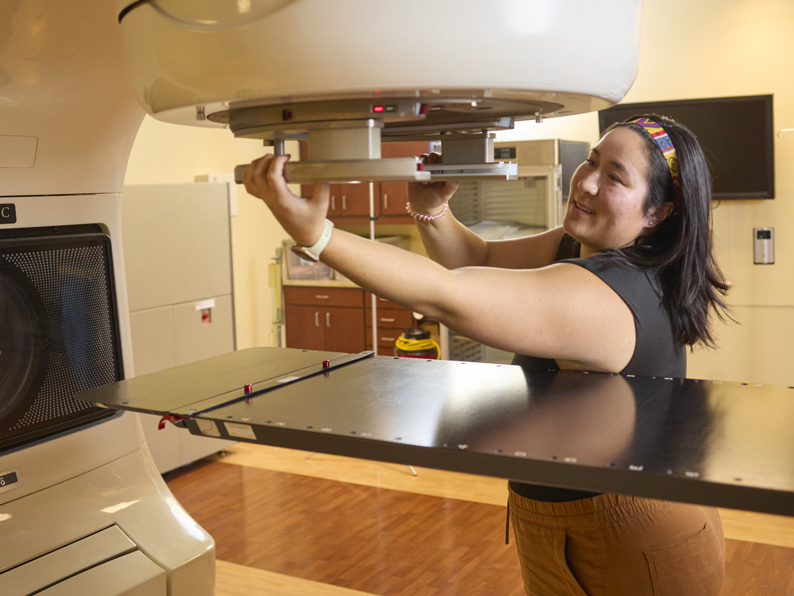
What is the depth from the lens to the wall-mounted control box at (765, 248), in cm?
491.8
